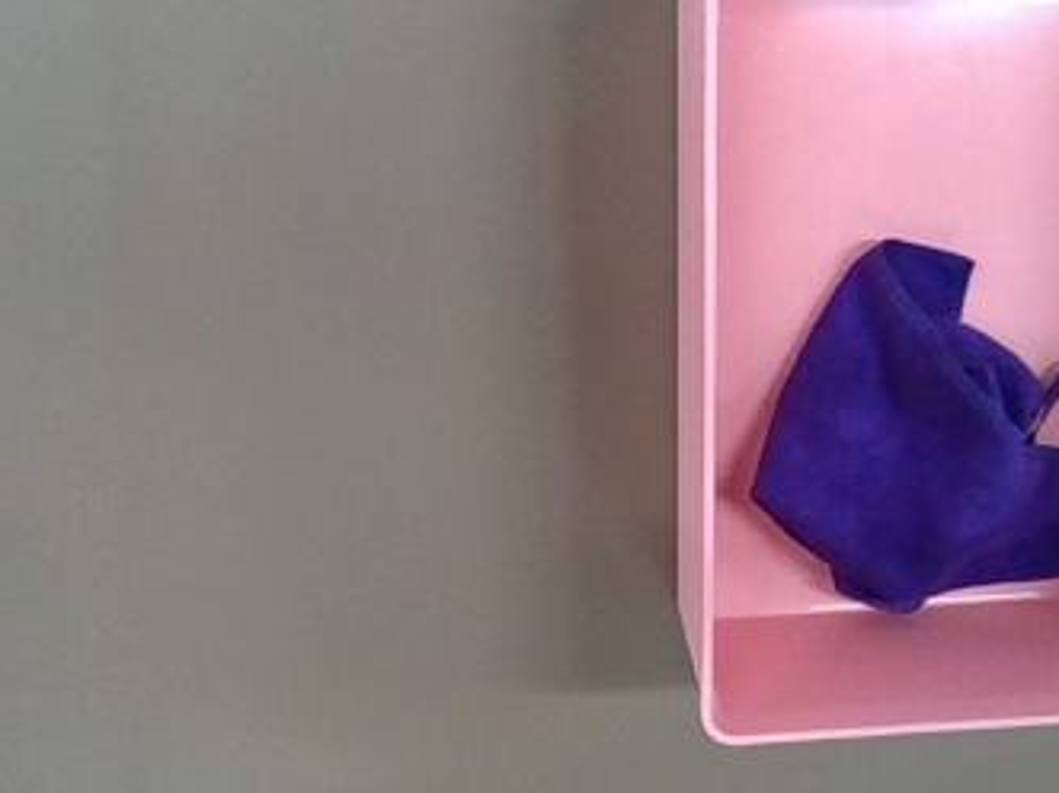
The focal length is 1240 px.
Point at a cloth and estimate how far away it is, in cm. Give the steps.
Location: (929, 442)
Opposite edges: (823, 563), (1022, 364)
Apparent size = √((1022 − 823)² + (563 − 364)²) = 281 px
Actual size ≈ 13.0 cm
Distance = focal length × actual size ÷ apparent size = 1240 × 13.0 ÷ 281 = 57.4 cm
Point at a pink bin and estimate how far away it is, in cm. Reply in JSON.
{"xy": [699, 346], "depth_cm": 50.7}
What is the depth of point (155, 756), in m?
0.629
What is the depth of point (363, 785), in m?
0.636
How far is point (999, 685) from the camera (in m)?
0.547
